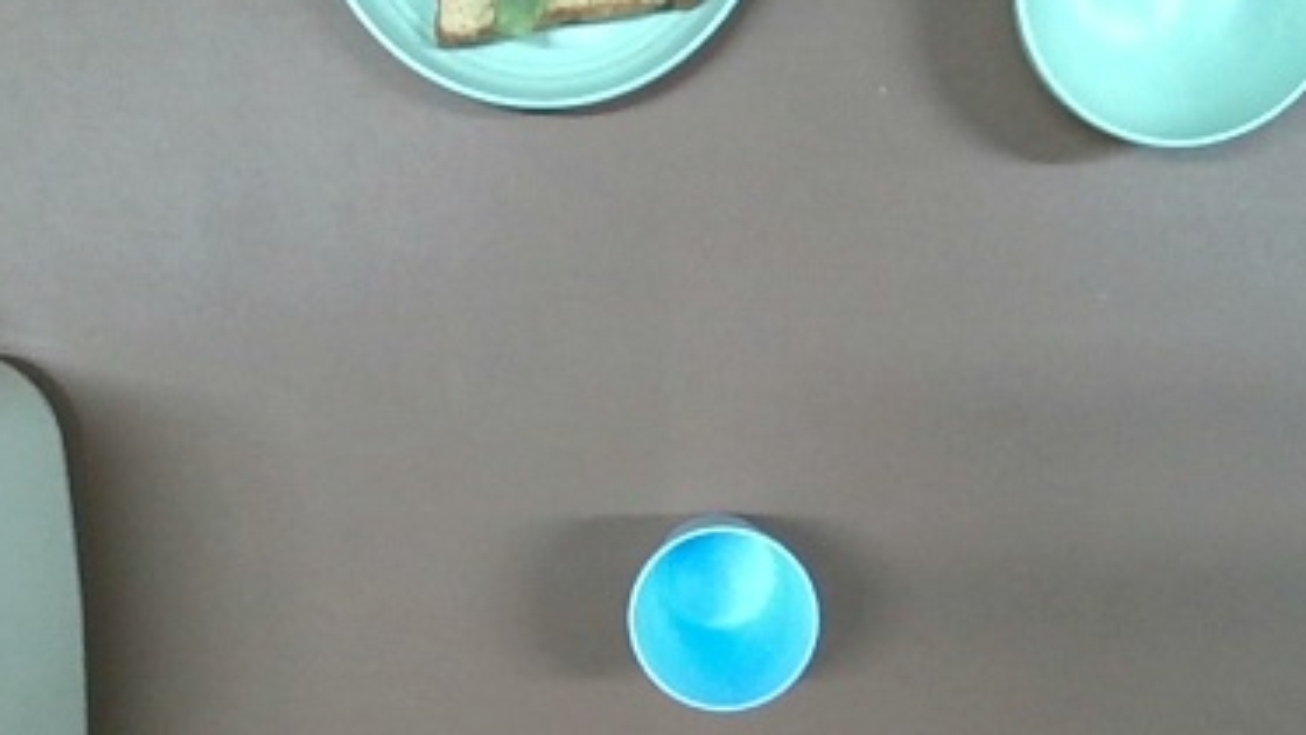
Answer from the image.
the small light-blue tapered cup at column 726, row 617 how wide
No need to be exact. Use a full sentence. The span of the small light-blue tapered cup at column 726, row 617 from edge to edge is 0.08 m.
